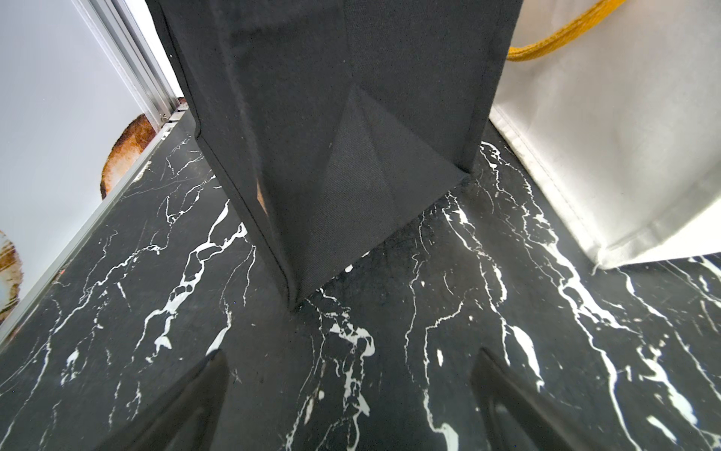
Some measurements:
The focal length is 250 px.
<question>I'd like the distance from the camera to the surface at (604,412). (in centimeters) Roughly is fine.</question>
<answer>It's 13 centimeters away.</answer>
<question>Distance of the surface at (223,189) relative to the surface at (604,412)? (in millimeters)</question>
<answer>Looks like 311 millimeters.</answer>
